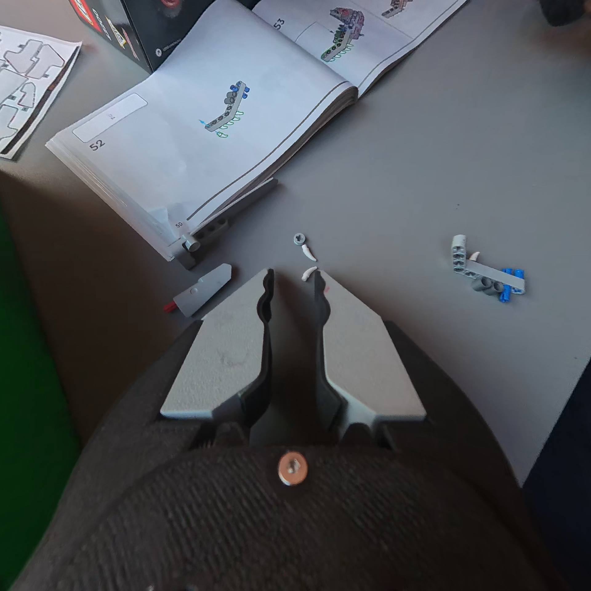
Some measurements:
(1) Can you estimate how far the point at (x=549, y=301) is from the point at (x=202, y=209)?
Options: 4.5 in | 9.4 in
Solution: 9.4 in
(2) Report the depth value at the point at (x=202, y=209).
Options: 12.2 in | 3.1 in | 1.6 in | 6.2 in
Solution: 6.2 in
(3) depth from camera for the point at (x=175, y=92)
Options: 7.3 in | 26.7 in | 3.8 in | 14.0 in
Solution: 7.3 in
